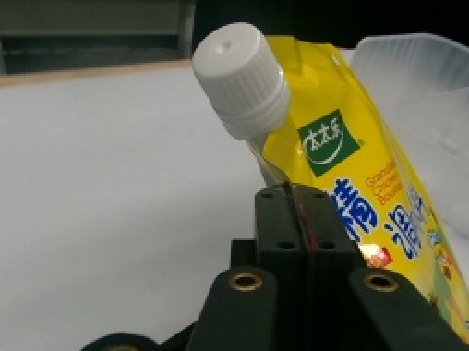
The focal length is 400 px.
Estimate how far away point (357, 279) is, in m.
0.07
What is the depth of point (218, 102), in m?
0.14
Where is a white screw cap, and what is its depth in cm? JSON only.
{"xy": [237, 69], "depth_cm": 12.9}
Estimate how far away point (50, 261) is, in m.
0.28
